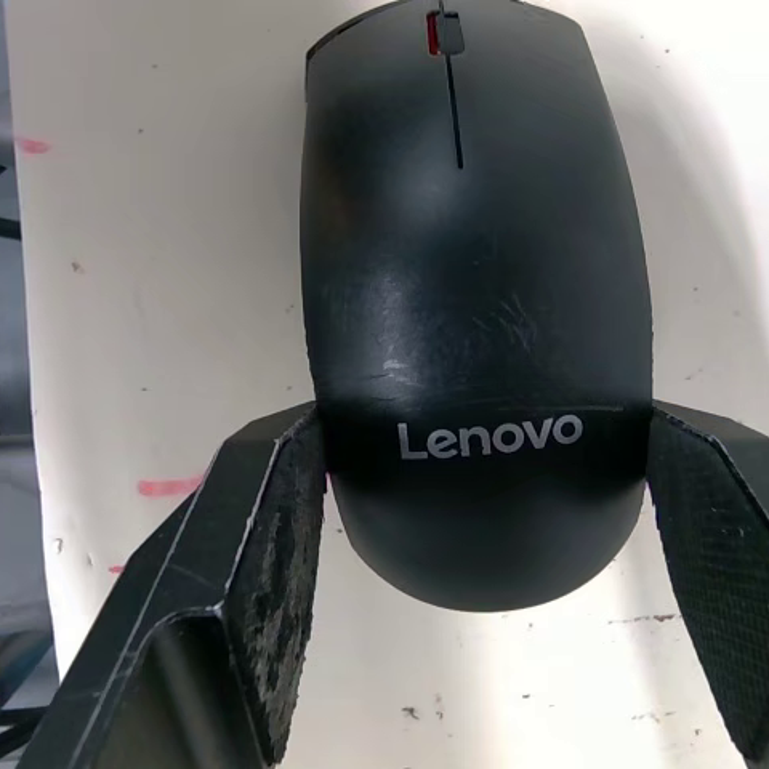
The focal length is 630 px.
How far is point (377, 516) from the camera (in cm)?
9.1
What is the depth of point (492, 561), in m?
0.088
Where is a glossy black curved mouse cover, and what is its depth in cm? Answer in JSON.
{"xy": [479, 324], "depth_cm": 8.7}
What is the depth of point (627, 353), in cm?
9.1
